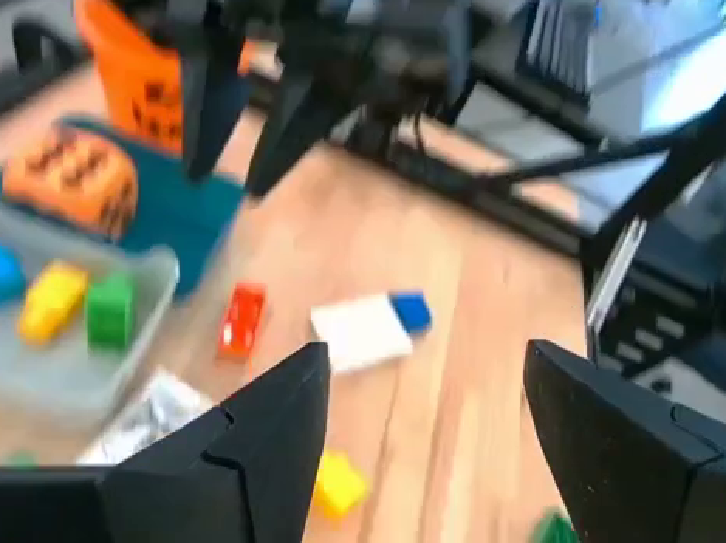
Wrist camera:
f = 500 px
Gripper yanks the smaller green brick at pixel (x=110, y=310) sideways, camera view: which way does it go, right or left? -> Right
If the gripper and the yellow brick at pixel (x=58, y=290) were listed in the camera's left-to-right order, would the yellow brick at pixel (x=58, y=290) come last? -> No
In a top-bottom mirrored copy of this photo, which side shows the yellow brick at pixel (x=58, y=290), right or left? -> Left
Annotating this image, I draw a line starting at the smaller green brick at pixel (x=110, y=310) and ending at the gripper. Does it head left or right? -> Right
